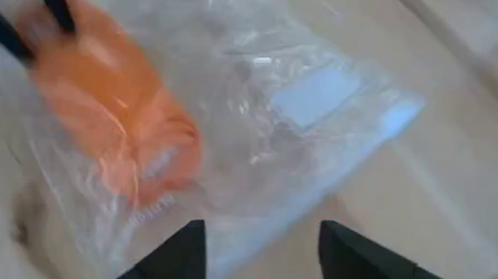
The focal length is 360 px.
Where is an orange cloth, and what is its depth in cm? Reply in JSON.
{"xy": [122, 115], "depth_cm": 15.8}
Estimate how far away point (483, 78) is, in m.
0.201
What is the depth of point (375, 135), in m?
0.183
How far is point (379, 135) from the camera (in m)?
0.183
